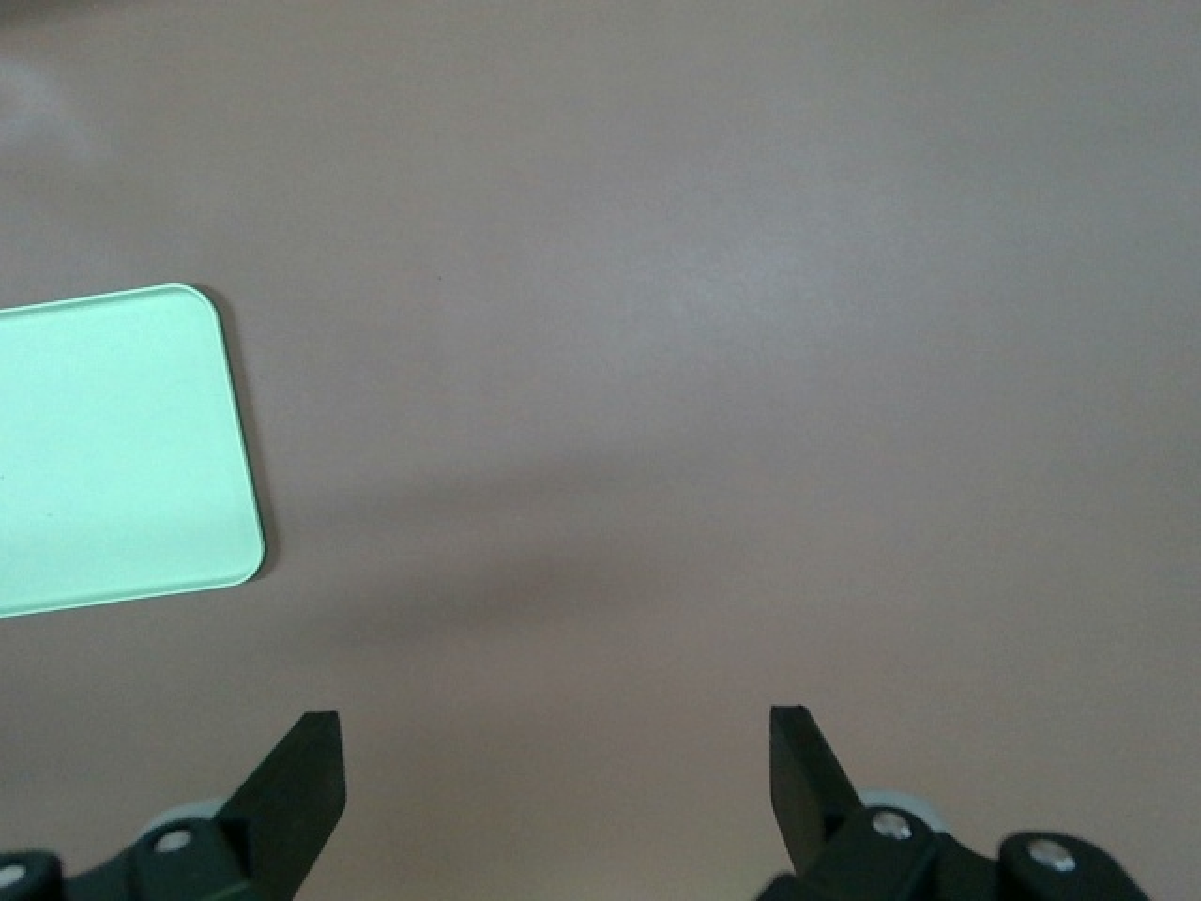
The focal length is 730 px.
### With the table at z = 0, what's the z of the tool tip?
46.8 cm

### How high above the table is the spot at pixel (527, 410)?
0.0 cm

